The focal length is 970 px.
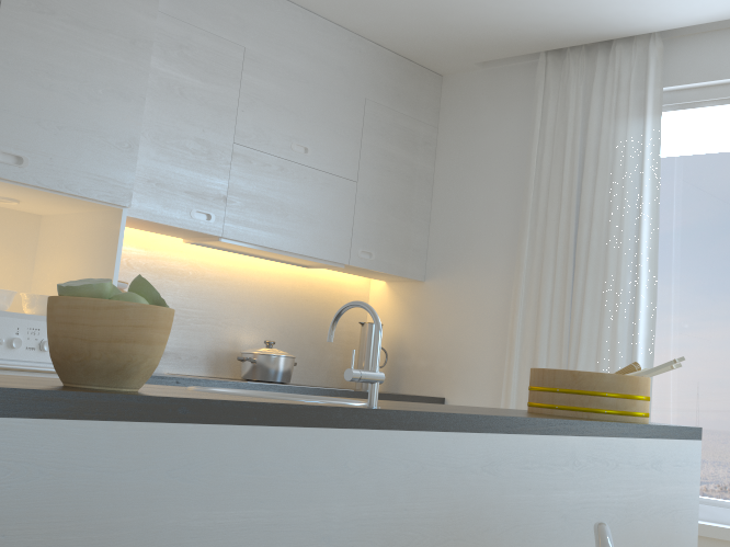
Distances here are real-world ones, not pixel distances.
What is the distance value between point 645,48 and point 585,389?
2224 millimetres

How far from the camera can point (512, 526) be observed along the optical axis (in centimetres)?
224

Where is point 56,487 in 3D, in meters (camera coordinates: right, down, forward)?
(-0.43, 0.30, 1.39)

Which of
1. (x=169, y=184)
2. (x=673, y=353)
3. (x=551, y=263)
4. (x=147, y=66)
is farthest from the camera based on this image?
(x=551, y=263)

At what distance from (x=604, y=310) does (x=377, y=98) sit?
1581 mm

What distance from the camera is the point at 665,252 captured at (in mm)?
4400

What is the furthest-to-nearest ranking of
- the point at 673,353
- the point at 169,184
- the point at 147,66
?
the point at 673,353 > the point at 169,184 > the point at 147,66

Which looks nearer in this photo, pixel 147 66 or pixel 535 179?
pixel 147 66

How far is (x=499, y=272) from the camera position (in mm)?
4891

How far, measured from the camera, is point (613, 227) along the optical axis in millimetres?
4393

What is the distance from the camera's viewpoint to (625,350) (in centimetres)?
431

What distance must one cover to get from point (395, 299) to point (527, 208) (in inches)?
38.7

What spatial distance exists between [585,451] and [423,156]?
2928mm

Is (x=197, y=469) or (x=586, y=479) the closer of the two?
(x=197, y=469)

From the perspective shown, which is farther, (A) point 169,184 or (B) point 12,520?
(A) point 169,184

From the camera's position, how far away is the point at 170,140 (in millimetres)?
3976

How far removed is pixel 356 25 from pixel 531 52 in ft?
2.92

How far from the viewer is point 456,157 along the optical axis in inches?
204

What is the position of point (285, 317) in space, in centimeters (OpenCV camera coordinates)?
(-40, 22, 498)

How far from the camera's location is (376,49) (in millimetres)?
4919

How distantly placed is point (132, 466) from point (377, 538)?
0.60 m

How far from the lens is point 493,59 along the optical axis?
498 cm

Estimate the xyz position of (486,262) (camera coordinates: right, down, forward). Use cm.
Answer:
(62, -6, 495)
